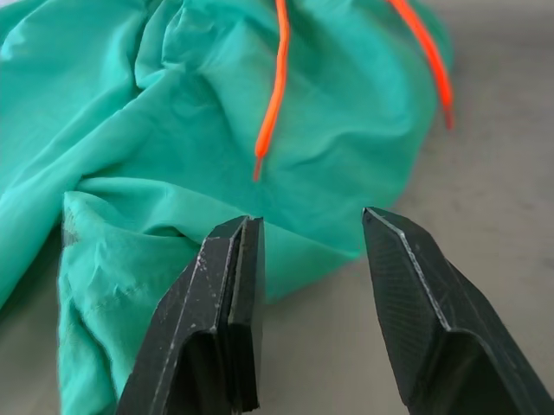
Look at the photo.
When you look at this photo, can you tell me which of the two, the spot at pixel (224, 271) or the spot at pixel (111, 256), is positioned farther away from the camera that took it?
The spot at pixel (111, 256).
What is the distance between the camera and the spot at pixel (191, 300)?
About 6.2 cm.
Tell me the distance from the camera to the spot at pixel (382, 321).
About 8.5 cm.
dist the spot at pixel (336, 379) to the spot at pixel (202, 171)?
About 10.0 cm.
So how far is the spot at pixel (111, 256) from the spot at pixel (382, 321)?
About 8.3 cm.
